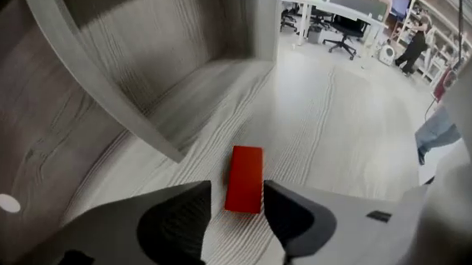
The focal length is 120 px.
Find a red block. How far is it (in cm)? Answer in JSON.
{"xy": [245, 176], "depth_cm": 10.1}
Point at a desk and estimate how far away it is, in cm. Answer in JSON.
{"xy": [333, 119], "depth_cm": 13.7}
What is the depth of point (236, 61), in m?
0.234
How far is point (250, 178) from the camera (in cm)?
10.1
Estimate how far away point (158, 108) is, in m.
0.180
